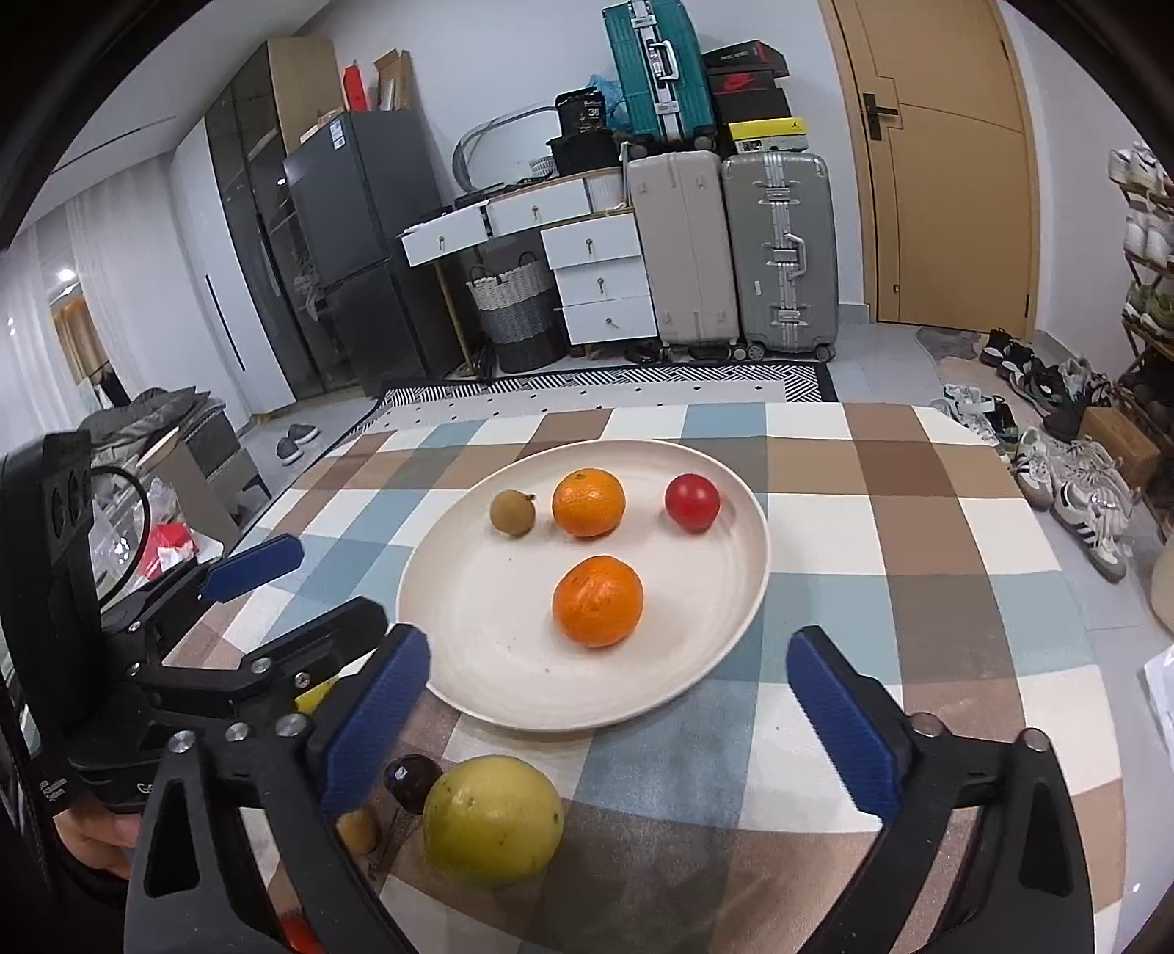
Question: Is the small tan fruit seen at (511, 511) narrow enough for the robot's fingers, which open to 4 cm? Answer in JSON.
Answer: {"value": true}

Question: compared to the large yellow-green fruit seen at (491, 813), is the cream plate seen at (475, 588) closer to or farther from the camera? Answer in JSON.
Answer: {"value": "farther"}

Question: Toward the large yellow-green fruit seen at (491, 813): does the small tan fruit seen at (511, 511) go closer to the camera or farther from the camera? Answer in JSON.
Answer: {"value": "closer"}

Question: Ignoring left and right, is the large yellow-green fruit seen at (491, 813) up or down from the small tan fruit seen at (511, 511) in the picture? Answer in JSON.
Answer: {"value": "down"}

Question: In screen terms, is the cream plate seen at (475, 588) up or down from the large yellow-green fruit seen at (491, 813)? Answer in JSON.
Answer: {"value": "up"}

